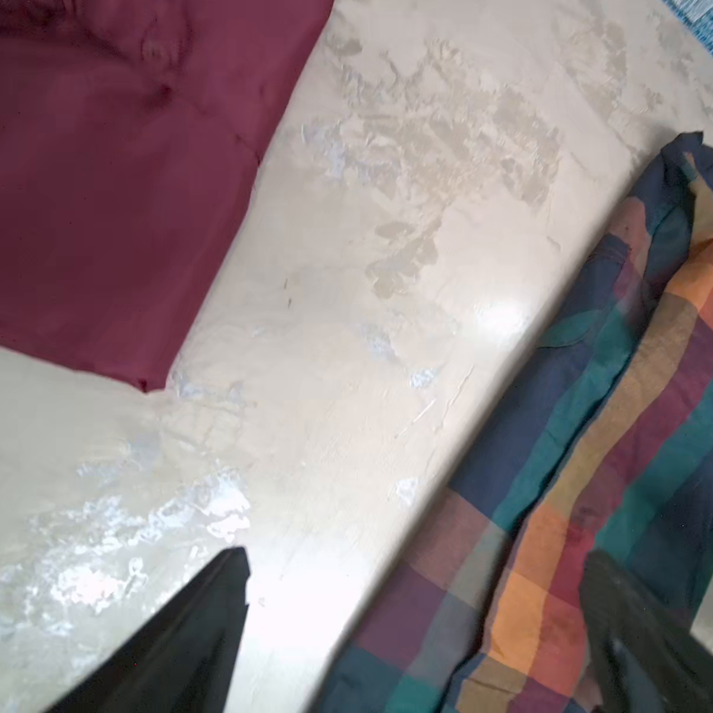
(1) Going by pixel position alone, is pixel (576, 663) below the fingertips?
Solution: Yes.
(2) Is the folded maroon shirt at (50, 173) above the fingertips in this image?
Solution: Yes.
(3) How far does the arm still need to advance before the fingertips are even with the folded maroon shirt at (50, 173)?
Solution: About 135 millimeters along the axis.
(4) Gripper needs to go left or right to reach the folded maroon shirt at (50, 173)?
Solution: Confirmed: left.
